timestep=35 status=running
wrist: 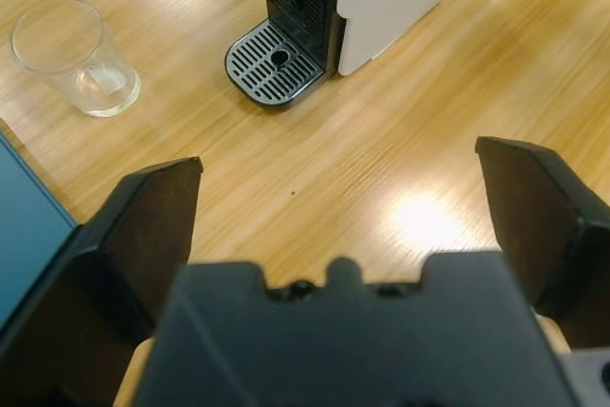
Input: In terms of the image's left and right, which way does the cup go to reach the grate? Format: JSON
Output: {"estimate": "right"}
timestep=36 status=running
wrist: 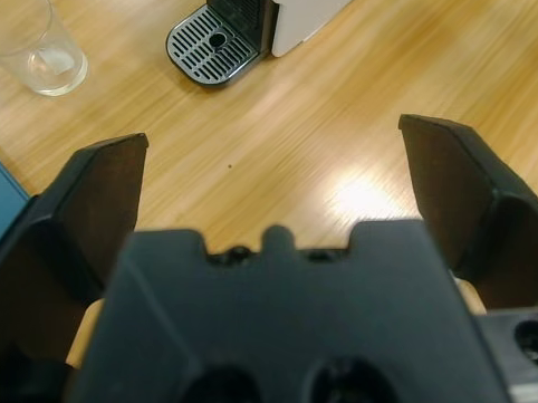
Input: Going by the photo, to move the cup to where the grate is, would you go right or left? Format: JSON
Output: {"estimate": "right"}
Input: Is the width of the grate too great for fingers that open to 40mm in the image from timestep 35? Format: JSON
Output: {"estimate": true}
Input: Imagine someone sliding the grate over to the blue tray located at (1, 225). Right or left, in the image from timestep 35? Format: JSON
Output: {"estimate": "left"}
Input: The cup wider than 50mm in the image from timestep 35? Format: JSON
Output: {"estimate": true}
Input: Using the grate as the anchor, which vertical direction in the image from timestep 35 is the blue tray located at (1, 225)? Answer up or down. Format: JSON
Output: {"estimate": "down"}
